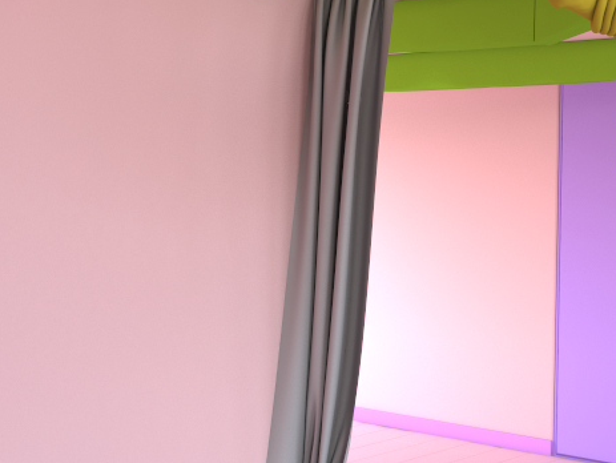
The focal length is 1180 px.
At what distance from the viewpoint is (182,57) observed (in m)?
3.90

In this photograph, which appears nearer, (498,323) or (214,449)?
(214,449)

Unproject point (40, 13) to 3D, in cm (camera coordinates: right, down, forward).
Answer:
(-79, -64, 344)

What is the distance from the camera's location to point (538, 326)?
885 cm

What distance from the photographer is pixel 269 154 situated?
4255mm

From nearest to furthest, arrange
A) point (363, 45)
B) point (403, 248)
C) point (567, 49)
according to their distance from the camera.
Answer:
point (363, 45) → point (567, 49) → point (403, 248)

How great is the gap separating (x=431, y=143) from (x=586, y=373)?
2160 millimetres

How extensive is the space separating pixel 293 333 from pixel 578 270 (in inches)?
187

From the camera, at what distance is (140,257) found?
379 cm

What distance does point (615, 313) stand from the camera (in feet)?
27.7

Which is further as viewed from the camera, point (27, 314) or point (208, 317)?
point (208, 317)

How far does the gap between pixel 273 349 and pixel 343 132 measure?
2.75 ft

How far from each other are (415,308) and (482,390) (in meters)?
0.86

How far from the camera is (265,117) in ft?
13.9

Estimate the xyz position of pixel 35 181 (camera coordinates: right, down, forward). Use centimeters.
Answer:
(-81, -15, 346)

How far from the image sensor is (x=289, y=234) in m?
4.35

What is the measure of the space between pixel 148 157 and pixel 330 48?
872 mm

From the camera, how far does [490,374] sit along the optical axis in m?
9.12

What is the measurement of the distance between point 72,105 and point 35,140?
0.18 m

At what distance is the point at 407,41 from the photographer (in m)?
6.13

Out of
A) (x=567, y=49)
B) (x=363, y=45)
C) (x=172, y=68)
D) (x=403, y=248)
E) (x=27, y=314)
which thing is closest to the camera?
(x=27, y=314)

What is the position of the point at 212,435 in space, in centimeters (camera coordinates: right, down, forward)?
(-33, 70, 408)

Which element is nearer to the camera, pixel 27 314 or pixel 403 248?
pixel 27 314
